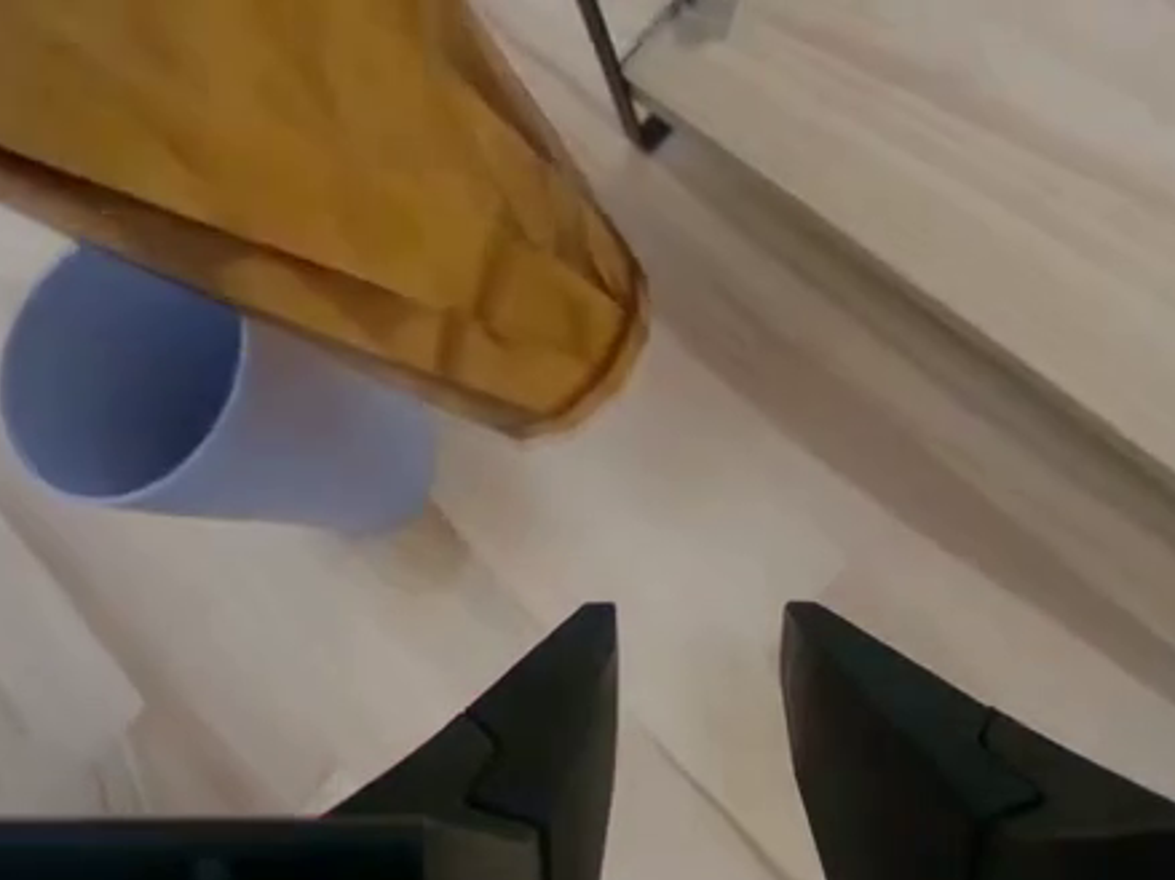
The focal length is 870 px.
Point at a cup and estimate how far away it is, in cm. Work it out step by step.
Pixel: (183, 413)
Edge pixels: (7, 339), (411, 517)
Apparent size = √((411 − 7)² + (517 − 339)²) = 441 px
Actual size ≈ 13.9 cm
Depth = focal length × actual size / apparent size = 870 × 13.9 / 441 = 27.4 cm
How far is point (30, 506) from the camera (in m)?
0.378
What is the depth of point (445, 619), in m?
0.329
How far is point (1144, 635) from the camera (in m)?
0.279
